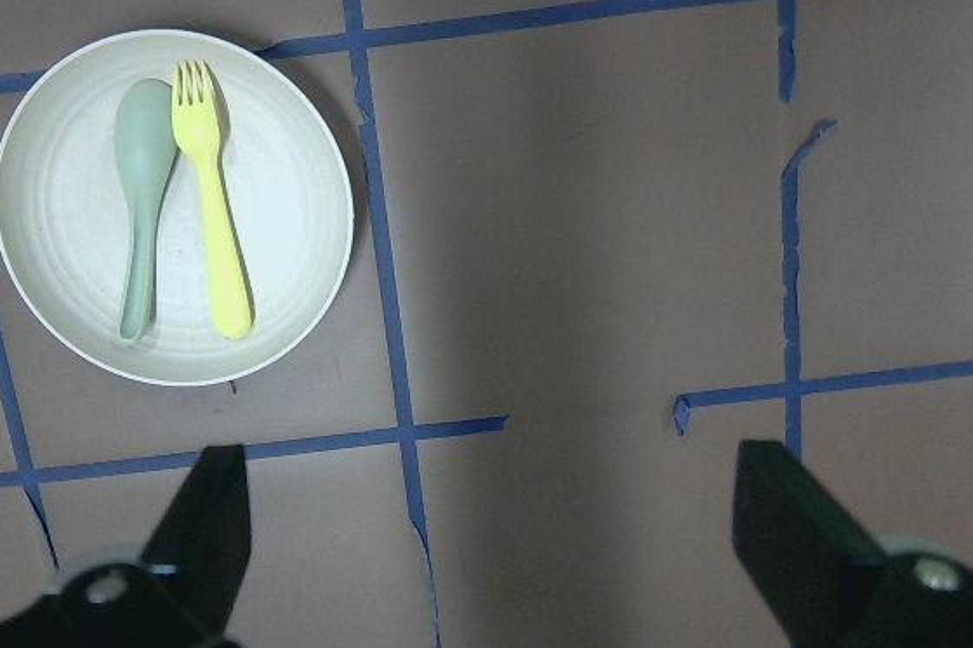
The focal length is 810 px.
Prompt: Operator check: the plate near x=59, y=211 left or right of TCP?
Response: Measured against the claw, the plate lies left.

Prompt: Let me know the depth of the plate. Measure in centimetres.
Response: The distance between the camera and the plate comes out to 47.0 cm.

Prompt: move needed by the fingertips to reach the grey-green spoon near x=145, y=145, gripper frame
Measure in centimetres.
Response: Reaching the grey-green spoon means the fingers travel 17.8 cm to the left, 4.3 cm up and 30.5 cm forward.

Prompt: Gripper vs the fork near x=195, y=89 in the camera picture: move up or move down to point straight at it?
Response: In image space, the end effector points at the fork after moving up.

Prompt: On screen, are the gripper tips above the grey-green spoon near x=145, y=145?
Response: No.

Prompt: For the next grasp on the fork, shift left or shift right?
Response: In this image, the fork sits on the gripper's left.

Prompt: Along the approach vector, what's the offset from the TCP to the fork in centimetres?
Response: The remaining forward travel before the fingers are even with the fork is 30.5 cm.

